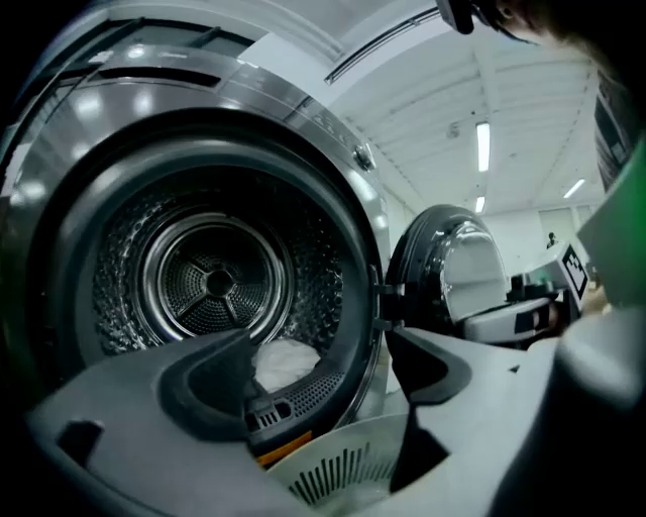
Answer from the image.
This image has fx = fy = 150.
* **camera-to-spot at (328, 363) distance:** 10.3 inches.
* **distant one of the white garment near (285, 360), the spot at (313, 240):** The spot at (313, 240).
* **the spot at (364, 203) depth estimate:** 10.1 inches.
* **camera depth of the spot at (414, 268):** 9.9 inches.
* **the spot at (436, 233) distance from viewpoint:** 10.4 inches.
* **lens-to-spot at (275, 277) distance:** 24.2 inches.
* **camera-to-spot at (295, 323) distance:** 22.1 inches.
